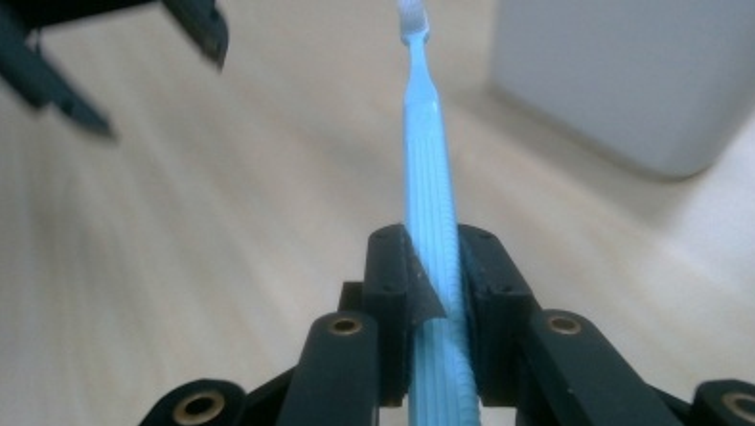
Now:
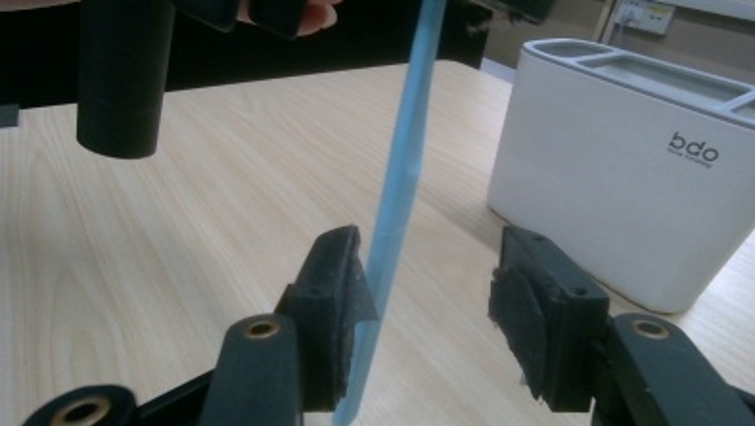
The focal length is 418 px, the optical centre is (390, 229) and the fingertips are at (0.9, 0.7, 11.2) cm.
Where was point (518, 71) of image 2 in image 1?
out of view
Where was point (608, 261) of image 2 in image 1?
[612, 130]
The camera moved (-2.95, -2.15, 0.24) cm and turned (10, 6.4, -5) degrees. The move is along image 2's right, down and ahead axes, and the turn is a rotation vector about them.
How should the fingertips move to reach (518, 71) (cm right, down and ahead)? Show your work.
Match in image 1: out of view, so can't triangulate
Depth ≈ 24.8 cm
Right of the camera = (x − centre x) × depth / focal length = (518 − 390) × 24.8 / 418 = 7.6 cm
Down from the camera = (y − centre y) × depth / focal length = (71 − 229) × 24.8 / 418 = -9.4 cm
Offset = (right, down, depth) − fingertips = (7.6, -9.4, 24.8) − (0.9, 0.7, 11.2) = (6.7, -10.1, 13.6) cm
Would the fingertips close on that exact spot? no
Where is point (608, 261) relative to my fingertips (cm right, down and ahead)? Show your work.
Match in image 1: (612, 130)
Lens distortion: small
Corrected for the turn = (612, 130) rotated by (-10, -6.4, 5) degrees = (555, 224)
Disparity in x = 555 − 608 = -53 px
Pixels from centre = 555 − 390 = 165 px
Depth = (focal length × move right − pixels from centre × move ahead) / disparity = (418 × (-2.95) − 165 × 0.24) / (-53) = (-1233.1 − 39.6) / (-53) = -1272.7 / (-53) = 24.0 cm
Right of the camera = (x − centre x) × depth / focal length = (608 − 390) × 24.0 / 418 = 12.5 cm
Down from the camera = (y − centre y) × depth / focal length = (261 − 229) × 24.0 / 418 = 1.8 cm
Offset = (right, down, depth) − fingertips = (12.5, 1.8, 24.0) − (0.9, 0.7, 11.2) = (11.6, 1.1, 12.8) cm
Would the fingertips close on that exact spot? no
